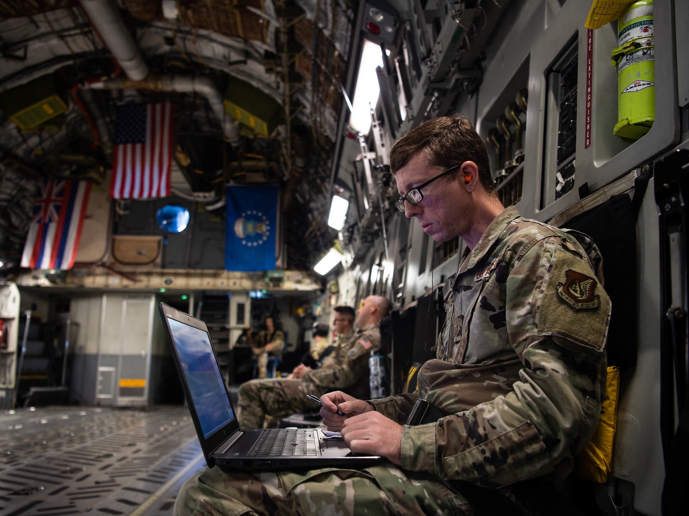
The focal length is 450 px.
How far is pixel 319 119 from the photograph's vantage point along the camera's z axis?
24.9 feet

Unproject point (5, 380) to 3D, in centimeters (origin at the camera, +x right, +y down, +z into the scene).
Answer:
(-696, 252, 942)

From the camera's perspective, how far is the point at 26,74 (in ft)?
24.3

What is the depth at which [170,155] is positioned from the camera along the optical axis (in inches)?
319

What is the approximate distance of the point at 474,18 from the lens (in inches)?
95.5

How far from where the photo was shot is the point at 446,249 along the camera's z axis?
328 cm

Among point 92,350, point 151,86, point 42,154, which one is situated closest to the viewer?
point 151,86

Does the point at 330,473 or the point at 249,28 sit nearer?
the point at 330,473

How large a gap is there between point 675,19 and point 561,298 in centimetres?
81

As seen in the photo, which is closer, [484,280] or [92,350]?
[484,280]

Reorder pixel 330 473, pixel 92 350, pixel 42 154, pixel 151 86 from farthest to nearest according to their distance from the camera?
pixel 92 350 → pixel 42 154 → pixel 151 86 → pixel 330 473

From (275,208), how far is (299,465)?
9217mm

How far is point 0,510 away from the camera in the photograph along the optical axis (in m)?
2.49

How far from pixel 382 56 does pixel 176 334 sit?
143 inches

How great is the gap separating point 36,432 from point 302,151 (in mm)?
5810

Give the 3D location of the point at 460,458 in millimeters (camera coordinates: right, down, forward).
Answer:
(248, 427, 965)

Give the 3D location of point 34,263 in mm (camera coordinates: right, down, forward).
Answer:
(-6286, 101, 9291)

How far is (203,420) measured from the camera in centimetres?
118

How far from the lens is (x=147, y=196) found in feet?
26.8

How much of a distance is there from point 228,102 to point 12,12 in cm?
302

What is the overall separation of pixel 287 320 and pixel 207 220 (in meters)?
4.38

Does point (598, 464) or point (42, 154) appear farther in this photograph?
point (42, 154)

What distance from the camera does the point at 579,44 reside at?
1631 millimetres
